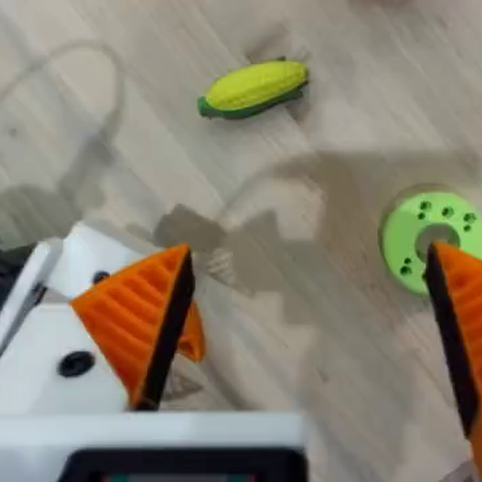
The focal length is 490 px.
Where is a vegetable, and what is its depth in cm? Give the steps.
Location: (253, 89)
Edges: (197, 108), (308, 71)
Apparent size = sqrt((308 - 197)^2 + (108 - 71)^2) = 117 px
Physical size ≈ 9.5 cm
Depth = focal length * physical size / apparent size = 490 * 9.5 / 117 = 39.8 cm
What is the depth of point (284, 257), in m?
0.438
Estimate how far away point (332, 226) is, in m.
0.434
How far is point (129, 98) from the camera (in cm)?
42.4
